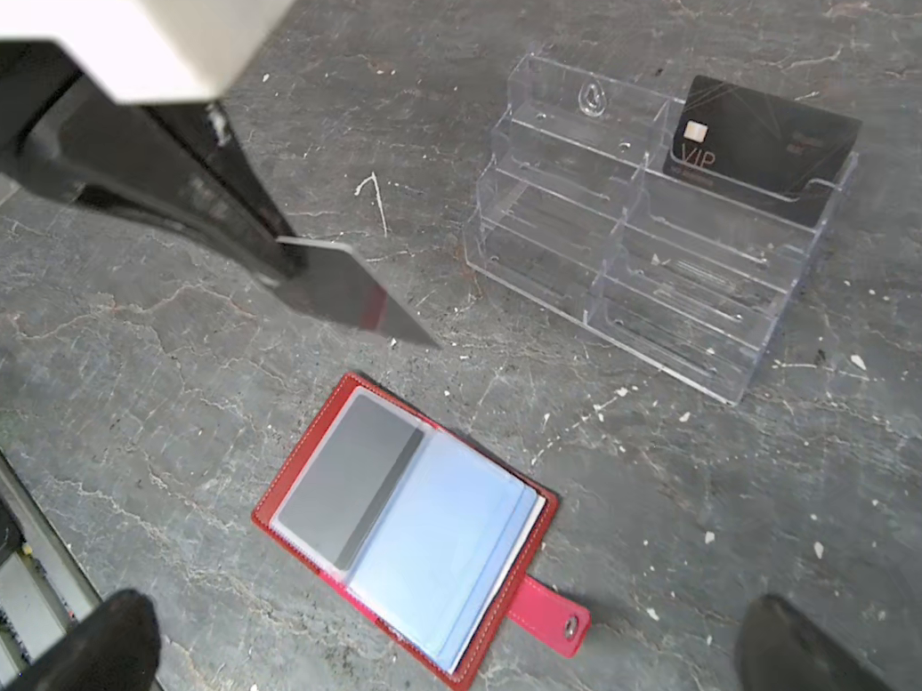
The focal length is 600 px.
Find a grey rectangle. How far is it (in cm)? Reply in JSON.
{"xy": [353, 472], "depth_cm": 36.6}
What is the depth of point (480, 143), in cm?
50.4
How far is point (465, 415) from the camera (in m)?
0.379
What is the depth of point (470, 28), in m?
0.588
